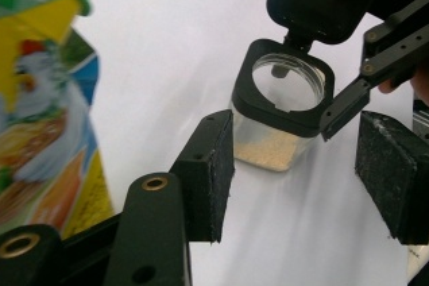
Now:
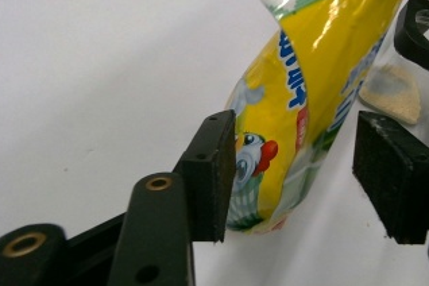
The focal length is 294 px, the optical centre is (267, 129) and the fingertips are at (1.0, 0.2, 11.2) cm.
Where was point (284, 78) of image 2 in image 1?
out of view
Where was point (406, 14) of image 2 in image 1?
[245, 64]
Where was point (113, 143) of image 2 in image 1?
out of view
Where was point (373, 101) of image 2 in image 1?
[239, 152]
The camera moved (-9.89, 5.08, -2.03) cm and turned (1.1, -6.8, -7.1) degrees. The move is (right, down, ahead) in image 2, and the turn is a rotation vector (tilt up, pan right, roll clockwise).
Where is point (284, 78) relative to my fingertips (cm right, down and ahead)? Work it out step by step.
Match in image 1: out of view, so can't triangulate
Estimated depth ≈ 10.0 cm
Right of the camera = (x − centre x) × depth ÷ focal length = (284 − 267) × 10.0 ÷ 294 = 0.6 cm
Down from the camera = (y − centre y) × depth ÷ focal length = (78 − 129) × 10.0 ÷ 294 = -1.7 cm
From the fingertips = (right, down, depth) − fingertips = (0.6, -1.7, 10.0) − (1.0, 0.2, 11.2) = (-0.4, -1.9, -1.2) cm
Is that point where the fingertips would close? no
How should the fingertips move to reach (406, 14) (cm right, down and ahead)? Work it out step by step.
Match in image 1: (245, 64)
Lens distortion: small
Without the rotation = (245, 64) rotated by (-1.1, 6.8, 7.1) degrees = (288, 70)
Parallax in x = 288 − 406 = -118 px
Pixels from centre = 288 − 267 = 21 px
Depth = (focal length × move right − pixels from centre × move ahead) ÷ parallax = (294 × (-9.89) − 21 × (-2.03)) ÷ (-118) = (-2907.66 − (-42.63)) ÷ (-118) = -2865.03 ÷ (-118) = 24.3 cm
Right of the camera ≈ 11.7 cm
Down from the camera ≈ -9.6 cm
From the fingertips = (right, down, depth) − fingertips = (11.7, -9.6, 24.3) − (1.0, 0.2, 11.2) = (10.7, -9.8, 13.1) cm
Is that point where the fingertips would close? no
